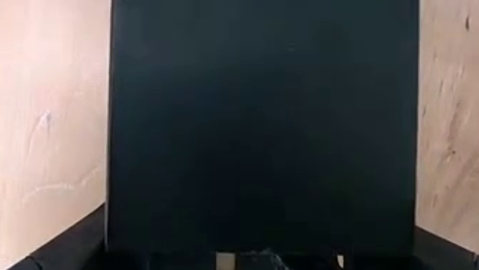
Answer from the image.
In the wrist-mounted camera's frame, is an up or a down shift needed to point at the channel seen at (266, 67)?
Up
please estimate depth for the channel seen at (266, 67)
Roughly is fine.
7 cm
